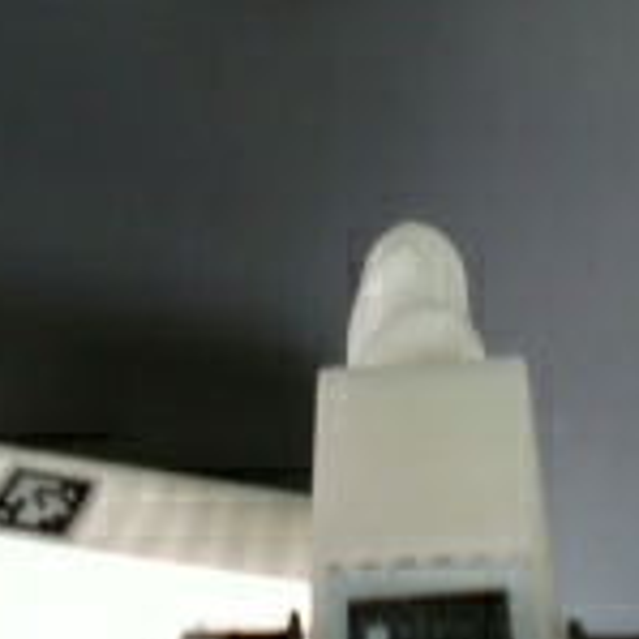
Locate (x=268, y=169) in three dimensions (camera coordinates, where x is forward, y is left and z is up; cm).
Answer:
(18.0, 1.3, 2.2)

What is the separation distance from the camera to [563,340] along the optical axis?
7.14 inches

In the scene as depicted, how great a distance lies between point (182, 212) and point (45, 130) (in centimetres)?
3.6

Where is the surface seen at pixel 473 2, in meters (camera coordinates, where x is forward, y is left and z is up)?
(0.173, -0.040, 0.046)

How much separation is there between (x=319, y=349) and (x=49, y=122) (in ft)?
0.250

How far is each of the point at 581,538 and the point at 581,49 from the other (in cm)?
7.7

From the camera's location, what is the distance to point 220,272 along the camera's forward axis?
184 millimetres

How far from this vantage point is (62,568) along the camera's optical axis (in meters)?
0.163

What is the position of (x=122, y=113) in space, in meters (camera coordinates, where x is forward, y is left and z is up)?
(0.181, 0.050, 0.030)

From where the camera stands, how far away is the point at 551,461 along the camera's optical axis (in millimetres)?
185

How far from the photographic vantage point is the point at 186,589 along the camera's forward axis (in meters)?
0.162

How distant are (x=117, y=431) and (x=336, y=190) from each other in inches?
2.74

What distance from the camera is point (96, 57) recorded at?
0.589 ft

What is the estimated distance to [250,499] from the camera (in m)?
0.180

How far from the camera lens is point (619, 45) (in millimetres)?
172

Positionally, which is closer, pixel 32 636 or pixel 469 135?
pixel 469 135

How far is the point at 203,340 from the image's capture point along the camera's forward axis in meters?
0.186

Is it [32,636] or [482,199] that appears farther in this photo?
[32,636]

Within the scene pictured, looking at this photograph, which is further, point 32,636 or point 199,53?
point 32,636

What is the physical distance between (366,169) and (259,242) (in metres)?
0.030
